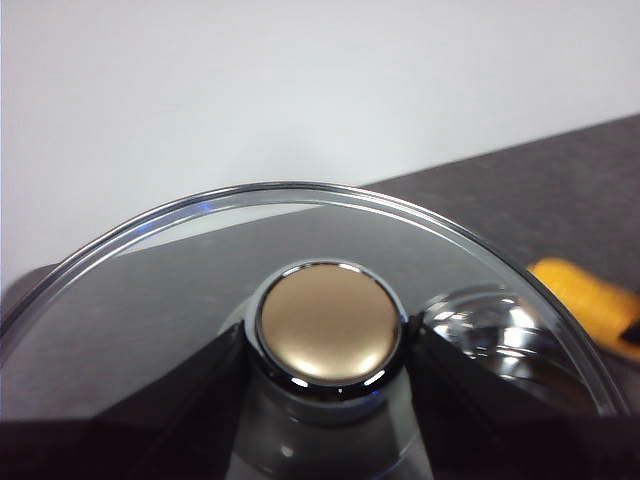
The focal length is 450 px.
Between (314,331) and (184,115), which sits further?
(184,115)

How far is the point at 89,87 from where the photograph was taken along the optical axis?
685 millimetres

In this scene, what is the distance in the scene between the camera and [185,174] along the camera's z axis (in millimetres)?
793

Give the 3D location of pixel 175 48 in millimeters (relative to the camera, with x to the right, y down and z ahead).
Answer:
(-228, -288, 684)

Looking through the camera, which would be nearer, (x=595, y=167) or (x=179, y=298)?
(x=179, y=298)

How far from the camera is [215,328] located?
2.139ft

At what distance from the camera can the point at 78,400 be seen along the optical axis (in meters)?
0.59

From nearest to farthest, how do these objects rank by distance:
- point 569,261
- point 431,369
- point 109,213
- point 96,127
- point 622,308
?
1. point 431,369
2. point 622,308
3. point 569,261
4. point 96,127
5. point 109,213

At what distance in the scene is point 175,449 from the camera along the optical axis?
0.08 m

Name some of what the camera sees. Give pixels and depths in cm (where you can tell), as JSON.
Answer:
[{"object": "corn", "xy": [590, 300], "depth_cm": 43.0}, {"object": "clear glass lid", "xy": [179, 261]}]

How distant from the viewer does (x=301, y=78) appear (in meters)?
0.75

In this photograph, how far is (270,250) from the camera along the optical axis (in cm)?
77.9

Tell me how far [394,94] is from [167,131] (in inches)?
15.38

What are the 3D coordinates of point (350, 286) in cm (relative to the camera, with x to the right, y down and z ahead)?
(0.6, 1.3, 12.5)

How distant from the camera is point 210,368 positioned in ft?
0.32

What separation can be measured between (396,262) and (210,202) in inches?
19.71

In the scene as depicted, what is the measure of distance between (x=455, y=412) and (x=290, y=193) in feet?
0.51

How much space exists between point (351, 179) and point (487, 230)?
0.904ft
